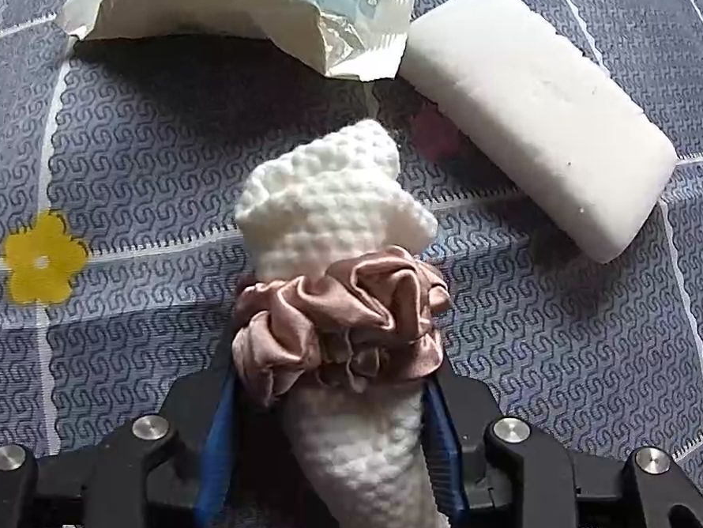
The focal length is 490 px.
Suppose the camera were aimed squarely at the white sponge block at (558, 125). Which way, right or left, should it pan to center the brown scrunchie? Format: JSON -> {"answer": "left"}
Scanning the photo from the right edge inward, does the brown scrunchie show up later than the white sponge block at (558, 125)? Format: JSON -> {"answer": "yes"}
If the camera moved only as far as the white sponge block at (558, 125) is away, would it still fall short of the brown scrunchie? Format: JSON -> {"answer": "no"}
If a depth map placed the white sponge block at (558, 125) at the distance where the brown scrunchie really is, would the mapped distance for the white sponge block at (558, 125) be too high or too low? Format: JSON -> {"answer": "too low"}
